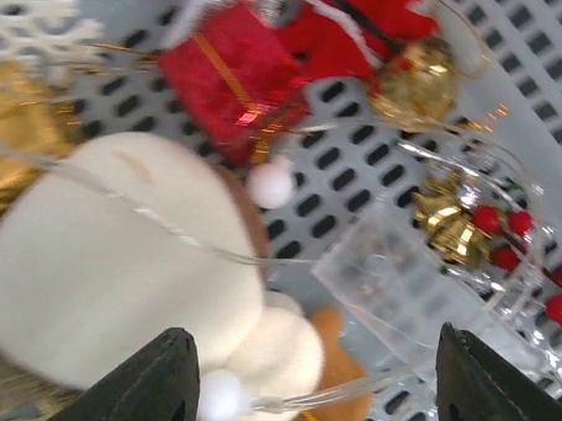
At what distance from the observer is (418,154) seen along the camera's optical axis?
0.564ft

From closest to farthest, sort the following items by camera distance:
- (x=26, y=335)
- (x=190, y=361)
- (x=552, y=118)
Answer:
(x=190, y=361)
(x=26, y=335)
(x=552, y=118)

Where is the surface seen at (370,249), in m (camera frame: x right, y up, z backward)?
(0.031, -0.013, -0.167)

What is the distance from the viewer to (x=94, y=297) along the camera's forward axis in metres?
0.14

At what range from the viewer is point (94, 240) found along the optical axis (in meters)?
0.14

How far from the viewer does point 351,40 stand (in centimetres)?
16.2

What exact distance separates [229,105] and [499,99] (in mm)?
100

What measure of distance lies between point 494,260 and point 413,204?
0.116 ft

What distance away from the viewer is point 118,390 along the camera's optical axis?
70mm

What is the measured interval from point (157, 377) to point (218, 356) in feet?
0.25

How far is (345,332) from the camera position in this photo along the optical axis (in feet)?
0.56

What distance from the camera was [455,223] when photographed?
0.565 ft

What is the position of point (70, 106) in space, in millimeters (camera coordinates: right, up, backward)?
(-73, 37, -173)

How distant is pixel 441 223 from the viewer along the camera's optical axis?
0.17m

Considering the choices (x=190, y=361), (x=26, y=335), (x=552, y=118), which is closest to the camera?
(x=190, y=361)

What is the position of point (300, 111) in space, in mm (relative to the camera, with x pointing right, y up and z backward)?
(6, 32, -156)

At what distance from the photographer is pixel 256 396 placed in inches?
5.94

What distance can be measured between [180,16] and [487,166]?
12.1cm

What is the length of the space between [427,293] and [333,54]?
91 mm

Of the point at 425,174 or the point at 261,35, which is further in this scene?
the point at 425,174

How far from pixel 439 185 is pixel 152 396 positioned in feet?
0.42

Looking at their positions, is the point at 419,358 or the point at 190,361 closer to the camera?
the point at 190,361

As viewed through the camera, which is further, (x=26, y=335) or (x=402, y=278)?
(x=402, y=278)
